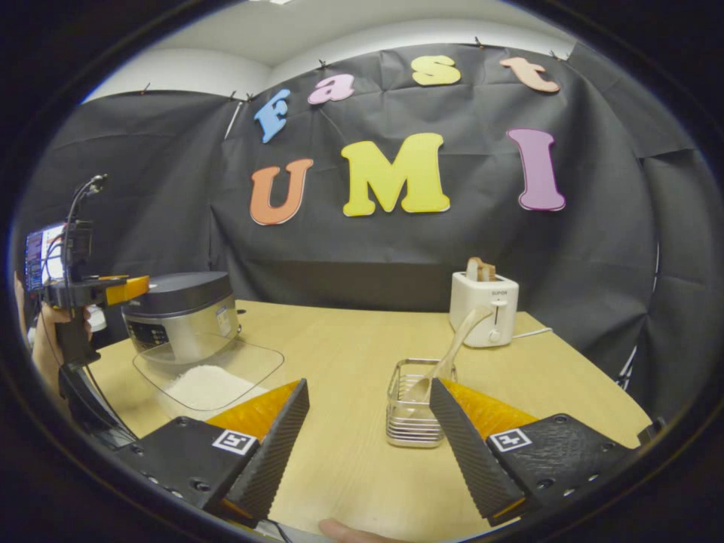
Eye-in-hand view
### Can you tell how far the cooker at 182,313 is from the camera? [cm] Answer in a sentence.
The distance between the lens and the cooker at 182,313 is 34.4 cm.

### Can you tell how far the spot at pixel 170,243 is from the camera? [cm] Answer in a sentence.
The distance between the lens and the spot at pixel 170,243 is 94.2 cm.

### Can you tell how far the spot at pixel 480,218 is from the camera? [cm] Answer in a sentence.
The distance between the lens and the spot at pixel 480,218 is 65.5 cm.

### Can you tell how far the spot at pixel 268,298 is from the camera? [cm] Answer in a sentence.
The distance between the lens and the spot at pixel 268,298 is 102.3 cm.

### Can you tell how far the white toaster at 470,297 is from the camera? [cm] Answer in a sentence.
The distance between the lens and the white toaster at 470,297 is 49.9 cm.

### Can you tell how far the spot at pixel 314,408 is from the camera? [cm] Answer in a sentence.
The distance between the lens and the spot at pixel 314,408 is 31.1 cm.

